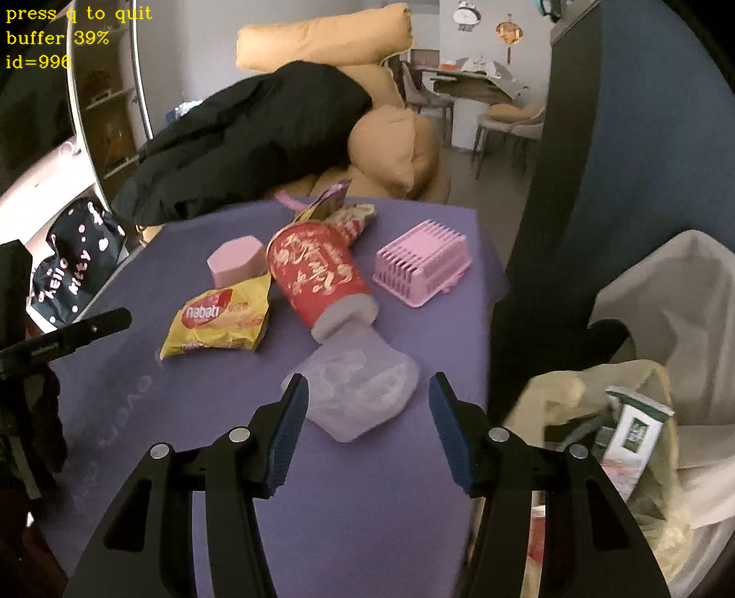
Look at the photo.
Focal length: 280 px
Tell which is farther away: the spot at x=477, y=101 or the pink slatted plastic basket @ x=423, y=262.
the spot at x=477, y=101
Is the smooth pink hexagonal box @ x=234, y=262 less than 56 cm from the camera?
yes
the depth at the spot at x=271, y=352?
roughly 21 cm
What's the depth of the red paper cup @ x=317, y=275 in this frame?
roughly 19 cm
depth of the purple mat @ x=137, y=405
roughly 18 cm
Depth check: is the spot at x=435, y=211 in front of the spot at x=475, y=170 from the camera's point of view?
yes
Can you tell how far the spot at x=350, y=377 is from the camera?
roughly 19 cm
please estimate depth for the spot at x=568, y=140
roughly 28 cm
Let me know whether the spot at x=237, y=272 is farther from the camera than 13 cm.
yes
